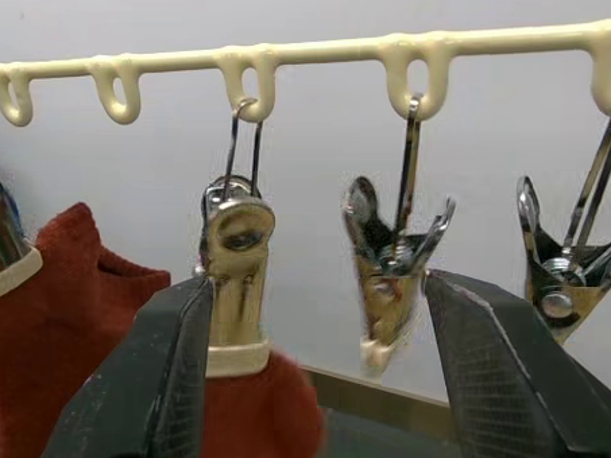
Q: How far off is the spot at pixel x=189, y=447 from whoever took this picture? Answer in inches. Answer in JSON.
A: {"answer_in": 3.0}
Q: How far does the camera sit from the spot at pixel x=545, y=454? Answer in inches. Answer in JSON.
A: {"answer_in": 2.5}
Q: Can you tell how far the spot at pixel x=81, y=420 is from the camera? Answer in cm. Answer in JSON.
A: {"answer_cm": 6.4}
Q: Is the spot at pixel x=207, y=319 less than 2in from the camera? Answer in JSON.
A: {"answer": false}
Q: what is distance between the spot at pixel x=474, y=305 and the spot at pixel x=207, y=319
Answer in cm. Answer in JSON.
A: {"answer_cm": 4.6}
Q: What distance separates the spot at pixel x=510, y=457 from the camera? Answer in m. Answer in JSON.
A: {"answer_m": 0.072}
